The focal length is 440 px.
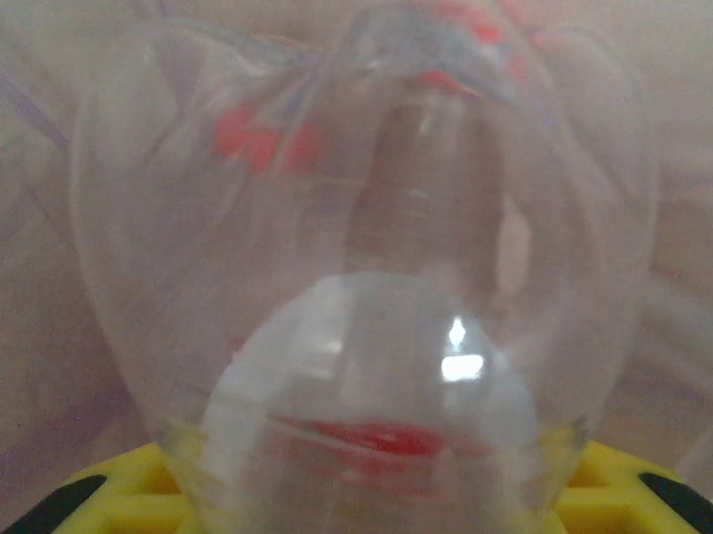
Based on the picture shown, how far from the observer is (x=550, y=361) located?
23.6 centimetres

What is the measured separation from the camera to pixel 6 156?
224 mm

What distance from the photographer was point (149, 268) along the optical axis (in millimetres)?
232

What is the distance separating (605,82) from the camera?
33.2 cm

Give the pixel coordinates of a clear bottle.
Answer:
(357, 279)

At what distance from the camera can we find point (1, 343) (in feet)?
0.69

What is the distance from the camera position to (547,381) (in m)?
0.24

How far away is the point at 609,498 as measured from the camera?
0.184 feet
